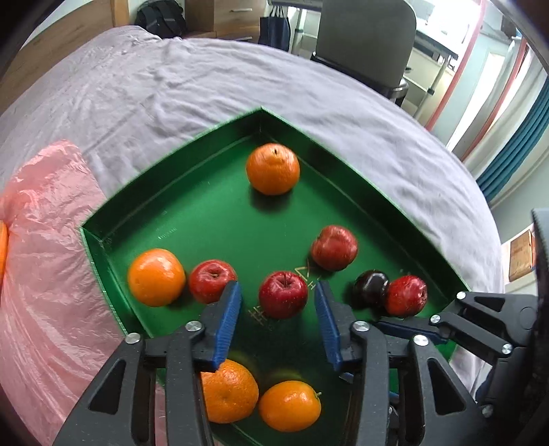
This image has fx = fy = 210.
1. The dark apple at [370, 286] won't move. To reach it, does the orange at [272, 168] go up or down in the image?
Down.
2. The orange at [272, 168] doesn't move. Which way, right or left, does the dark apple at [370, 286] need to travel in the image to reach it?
Left.
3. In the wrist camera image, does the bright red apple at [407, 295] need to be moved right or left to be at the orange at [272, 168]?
Left.
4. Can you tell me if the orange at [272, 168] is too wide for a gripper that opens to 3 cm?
Yes.
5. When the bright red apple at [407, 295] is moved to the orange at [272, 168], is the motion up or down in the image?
Up.
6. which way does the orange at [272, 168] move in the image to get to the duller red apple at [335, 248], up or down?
Down.
